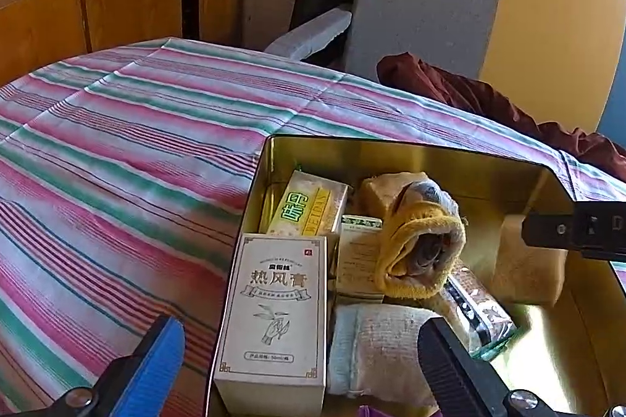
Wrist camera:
Give me the width of the cardboard box @ (272, 336), please.
a. 53 centimeters
b. 11 centimeters
c. 24 centimeters
d. 5 centimeters
Answer: d
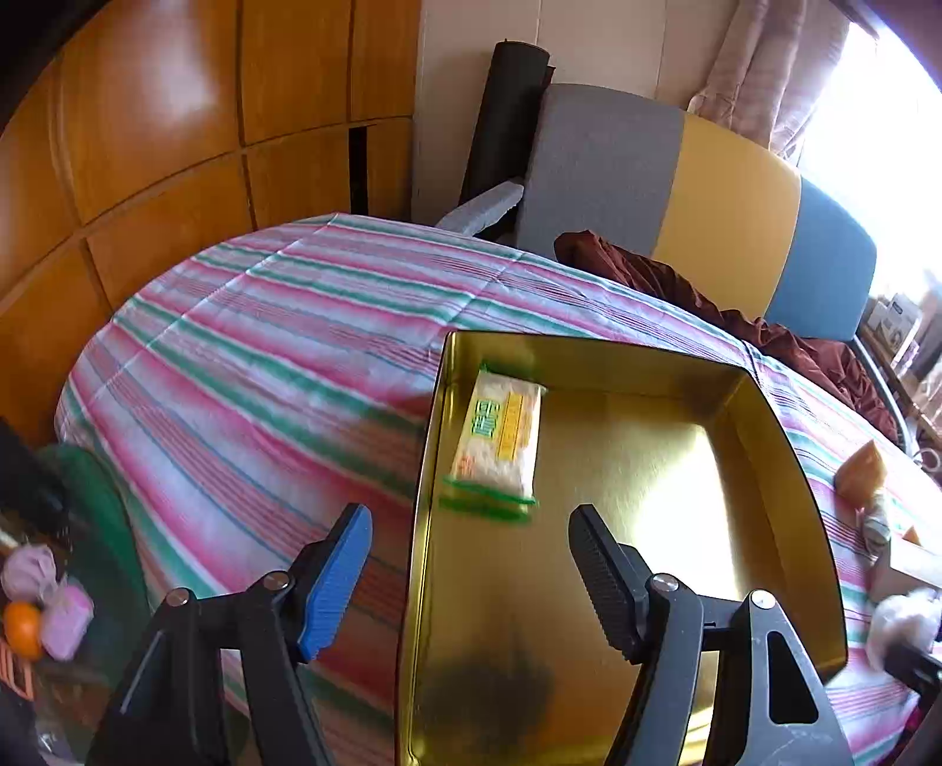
Give me the width of the cracker packet, please.
a. 5 centimeters
b. 22 centimeters
c. 11 centimeters
Answer: a
